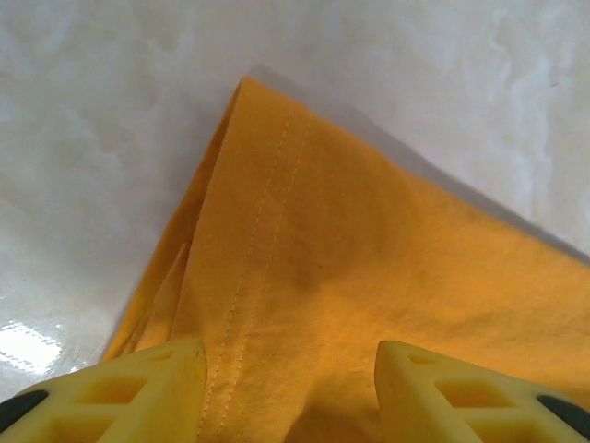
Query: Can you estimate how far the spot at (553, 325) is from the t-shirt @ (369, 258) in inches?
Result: About 3.6 inches.
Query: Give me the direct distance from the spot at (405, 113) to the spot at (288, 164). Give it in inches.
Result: About 2.0 inches.
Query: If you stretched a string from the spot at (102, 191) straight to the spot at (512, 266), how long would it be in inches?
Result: About 5.7 inches.
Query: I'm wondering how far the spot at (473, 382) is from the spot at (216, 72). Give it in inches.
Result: About 4.1 inches.
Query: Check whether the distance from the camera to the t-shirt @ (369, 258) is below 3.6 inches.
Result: Nope.
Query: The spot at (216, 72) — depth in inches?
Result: About 4.2 inches.
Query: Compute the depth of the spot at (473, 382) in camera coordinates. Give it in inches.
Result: About 2.8 inches.
